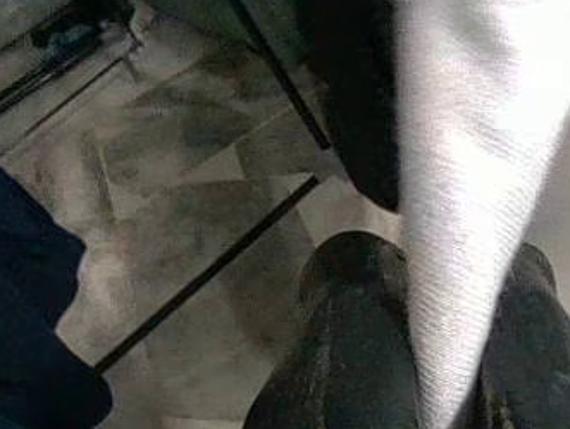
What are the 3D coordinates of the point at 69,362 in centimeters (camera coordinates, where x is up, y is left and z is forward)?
(-11.0, 15.7, 53.6)

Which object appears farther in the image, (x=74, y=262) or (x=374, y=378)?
(x=74, y=262)

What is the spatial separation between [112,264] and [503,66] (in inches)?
44.49

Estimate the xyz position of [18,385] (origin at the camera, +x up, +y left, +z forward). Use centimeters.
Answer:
(-10.8, 16.7, 46.3)

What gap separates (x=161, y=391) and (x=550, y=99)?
37.78 inches

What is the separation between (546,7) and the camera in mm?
70

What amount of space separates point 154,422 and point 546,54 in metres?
0.949

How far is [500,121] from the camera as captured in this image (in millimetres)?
66

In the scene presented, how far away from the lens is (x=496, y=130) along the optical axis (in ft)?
0.217

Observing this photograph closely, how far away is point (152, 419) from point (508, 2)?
0.953 m

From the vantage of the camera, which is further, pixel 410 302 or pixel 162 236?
pixel 162 236

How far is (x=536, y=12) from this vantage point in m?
0.069

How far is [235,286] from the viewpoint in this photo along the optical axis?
105.0 cm

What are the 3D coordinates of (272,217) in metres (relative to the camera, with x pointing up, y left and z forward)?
(-0.006, 0.017, 1.115)

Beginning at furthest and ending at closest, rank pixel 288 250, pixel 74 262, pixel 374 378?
pixel 288 250, pixel 74 262, pixel 374 378

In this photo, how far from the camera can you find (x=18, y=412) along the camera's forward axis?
1.482 feet

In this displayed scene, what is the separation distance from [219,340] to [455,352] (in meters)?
0.955

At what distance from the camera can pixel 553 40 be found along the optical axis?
70mm

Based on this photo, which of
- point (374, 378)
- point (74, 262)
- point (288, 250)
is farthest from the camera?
point (288, 250)

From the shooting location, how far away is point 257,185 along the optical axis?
3.854 feet

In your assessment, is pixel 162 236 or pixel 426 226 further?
pixel 162 236

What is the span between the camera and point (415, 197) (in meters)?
0.067
